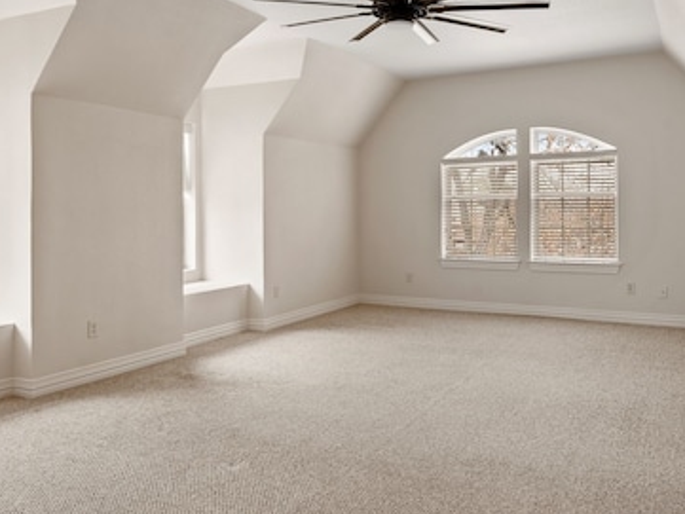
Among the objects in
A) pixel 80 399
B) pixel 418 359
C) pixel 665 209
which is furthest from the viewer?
pixel 665 209

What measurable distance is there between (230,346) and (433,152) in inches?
139

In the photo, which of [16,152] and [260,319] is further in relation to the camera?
[260,319]

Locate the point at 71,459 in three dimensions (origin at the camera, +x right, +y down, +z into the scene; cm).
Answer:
(-139, 104, 348)

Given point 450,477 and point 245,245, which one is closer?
point 450,477

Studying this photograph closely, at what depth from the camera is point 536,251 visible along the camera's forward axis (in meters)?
7.53

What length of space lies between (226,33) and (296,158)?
235 centimetres

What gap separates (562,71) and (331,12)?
319cm

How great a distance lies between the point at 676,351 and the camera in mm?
5642

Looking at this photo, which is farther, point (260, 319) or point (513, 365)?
point (260, 319)

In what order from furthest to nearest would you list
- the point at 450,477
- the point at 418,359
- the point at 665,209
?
the point at 665,209
the point at 418,359
the point at 450,477

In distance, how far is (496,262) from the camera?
7.72m

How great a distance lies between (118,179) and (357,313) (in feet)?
11.8

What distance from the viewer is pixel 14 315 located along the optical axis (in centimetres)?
468

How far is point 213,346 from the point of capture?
6224mm

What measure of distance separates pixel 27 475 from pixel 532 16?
481 centimetres

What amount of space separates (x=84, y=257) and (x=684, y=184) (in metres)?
5.77

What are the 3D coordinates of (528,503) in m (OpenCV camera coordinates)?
(0.81, 1.07, 2.90)

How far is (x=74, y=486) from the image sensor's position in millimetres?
3159

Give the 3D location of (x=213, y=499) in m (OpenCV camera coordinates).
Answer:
(-0.56, 1.06, 2.98)

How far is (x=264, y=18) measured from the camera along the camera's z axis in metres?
5.36

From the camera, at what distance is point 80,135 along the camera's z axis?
4812 mm

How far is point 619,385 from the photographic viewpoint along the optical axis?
15.3ft
